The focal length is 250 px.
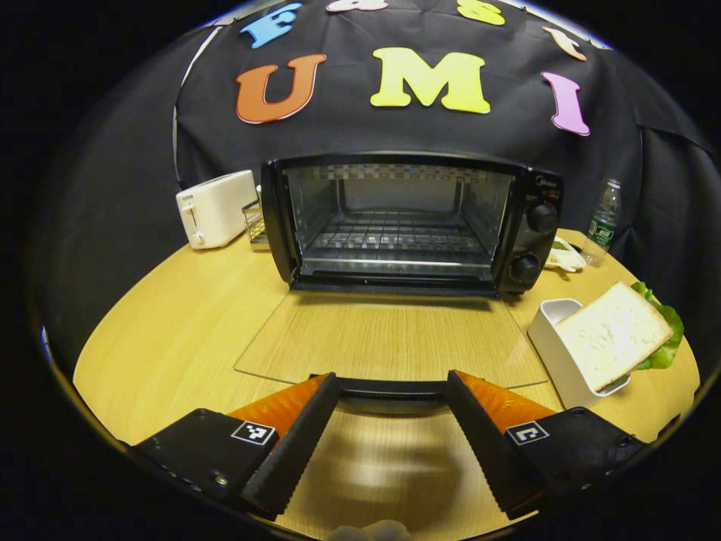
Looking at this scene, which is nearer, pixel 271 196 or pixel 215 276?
pixel 271 196

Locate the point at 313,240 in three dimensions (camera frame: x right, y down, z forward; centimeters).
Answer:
(-6.6, -4.6, 32.6)

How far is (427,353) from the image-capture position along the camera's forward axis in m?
0.212

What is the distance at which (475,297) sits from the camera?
0.843 ft

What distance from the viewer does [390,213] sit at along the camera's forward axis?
1.403 ft

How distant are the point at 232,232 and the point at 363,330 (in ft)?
1.305

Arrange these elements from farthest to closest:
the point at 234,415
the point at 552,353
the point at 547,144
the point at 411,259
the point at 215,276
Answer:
1. the point at 547,144
2. the point at 215,276
3. the point at 411,259
4. the point at 552,353
5. the point at 234,415

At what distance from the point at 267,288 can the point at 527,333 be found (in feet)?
1.127

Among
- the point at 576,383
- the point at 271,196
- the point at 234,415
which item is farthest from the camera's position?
the point at 271,196

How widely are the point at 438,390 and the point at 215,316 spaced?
0.288 metres

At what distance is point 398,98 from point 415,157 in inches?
18.75

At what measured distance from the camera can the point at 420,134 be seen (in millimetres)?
509

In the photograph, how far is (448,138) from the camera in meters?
0.500

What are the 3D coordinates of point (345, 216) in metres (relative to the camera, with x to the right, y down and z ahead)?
(-0.028, -0.110, 0.423)

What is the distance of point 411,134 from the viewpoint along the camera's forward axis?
51.2 cm

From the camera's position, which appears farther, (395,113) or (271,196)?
(395,113)

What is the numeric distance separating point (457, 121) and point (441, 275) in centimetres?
51.1

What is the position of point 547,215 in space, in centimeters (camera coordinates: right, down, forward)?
(18.3, -6.5, 17.9)

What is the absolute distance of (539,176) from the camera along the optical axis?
16.8 cm

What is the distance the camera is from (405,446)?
0.130 metres

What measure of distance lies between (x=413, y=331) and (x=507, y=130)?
63.7 centimetres

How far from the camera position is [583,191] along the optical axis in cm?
46.5
